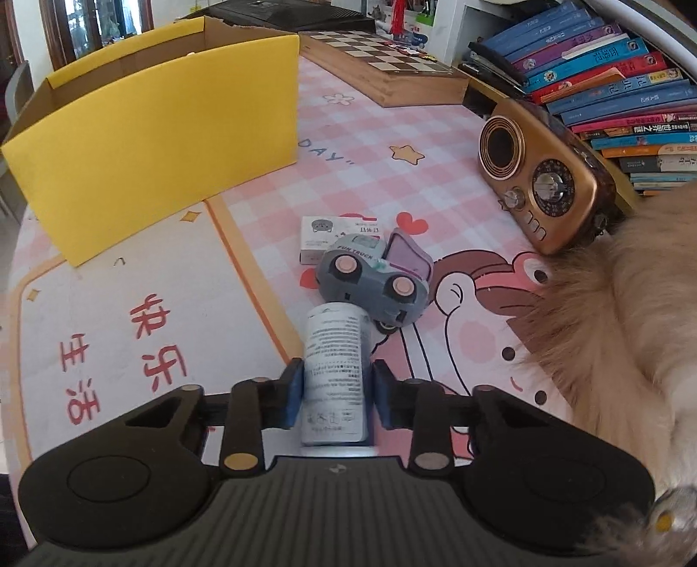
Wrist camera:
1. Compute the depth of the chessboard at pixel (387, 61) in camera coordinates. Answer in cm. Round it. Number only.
35
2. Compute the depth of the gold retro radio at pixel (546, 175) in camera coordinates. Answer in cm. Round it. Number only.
20
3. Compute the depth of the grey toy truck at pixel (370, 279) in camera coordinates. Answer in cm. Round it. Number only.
16
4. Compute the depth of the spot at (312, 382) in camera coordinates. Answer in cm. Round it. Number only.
12
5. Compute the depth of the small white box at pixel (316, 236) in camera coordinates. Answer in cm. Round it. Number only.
20
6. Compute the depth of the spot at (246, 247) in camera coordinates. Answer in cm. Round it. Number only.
21
